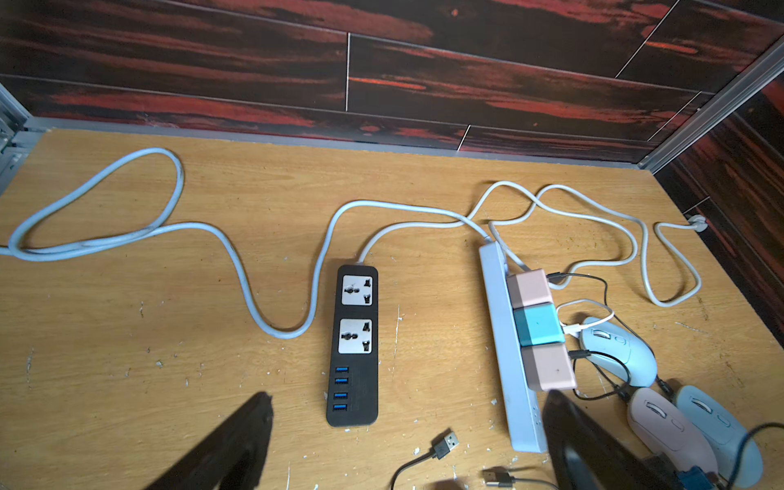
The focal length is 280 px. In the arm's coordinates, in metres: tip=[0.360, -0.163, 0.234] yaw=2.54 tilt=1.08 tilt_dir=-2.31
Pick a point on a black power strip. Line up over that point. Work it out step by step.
Black power strip: pixel (352, 393)
Going straight down, the gripper lands at: (352, 429)
Error right in the image ~ -0.001 m
Error up in the image ~ 0.027 m
Image right, in the arm's axes = (cos(yaw), sin(yaw)) = (cos(2.54), sin(2.54)) = (-0.824, 0.566)
Image up, in the arm's axes = (-sin(yaw), cos(yaw)) = (-0.566, -0.824)
Move = error right * image right + error up * image up = -0.001 * (-0.824, 0.566) + 0.027 * (-0.566, -0.824) = (-0.014, -0.023) m
New position = tip + move = (0.360, -0.163) + (-0.014, -0.023) = (0.346, -0.186) m
Length of the move = sqrt((-0.014)**2 + (-0.023)**2) = 0.027 m
Lined up to begin with (within 0.02 m)? 0.027 >= 0.02, so no
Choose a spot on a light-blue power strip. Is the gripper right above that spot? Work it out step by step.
Light-blue power strip: pixel (524, 419)
Going straight down, the gripper lands at: (352, 429)
Error right in the image ~ 0.167 m
Error up in the image ~ 0.008 m
Image right, in the arm's axes = (cos(yaw), sin(yaw)) = (cos(2.54), sin(2.54)) = (-0.824, 0.566)
Image up, in the arm's axes = (-sin(yaw), cos(yaw)) = (-0.566, -0.824)
Move = error right * image right + error up * image up = 0.167 * (-0.824, 0.566) + 0.008 * (-0.566, -0.824) = (-0.142, 0.088) m
New position = tip + move = (0.360, -0.163) + (-0.142, 0.088) = (0.218, -0.075) m
Length of the move = sqrt((-0.142)**2 + 0.088**2) = 0.167 m
Lined up (within 0.02 m)? 0.167 >= 0.02, so no
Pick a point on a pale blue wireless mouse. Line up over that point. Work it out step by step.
Pale blue wireless mouse: pixel (608, 339)
Going straight down, the gripper lands at: (352, 429)
Error right in the image ~ 0.319 m
Error up in the image ~ 0.093 m
Image right, in the arm's axes = (cos(yaw), sin(yaw)) = (cos(2.54), sin(2.54)) = (-0.824, 0.566)
Image up, in the arm's axes = (-sin(yaw), cos(yaw)) = (-0.566, -0.824)
Move = error right * image right + error up * image up = 0.319 * (-0.824, 0.566) + 0.093 * (-0.566, -0.824) = (-0.315, 0.104) m
New position = tip + move = (0.360, -0.163) + (-0.315, 0.104) = (0.045, -0.059) m
Length of the move = sqrt((-0.315)**2 + 0.104**2) = 0.332 m
Lined up to begin with (within 0.02 m)? 0.332 >= 0.02, so no
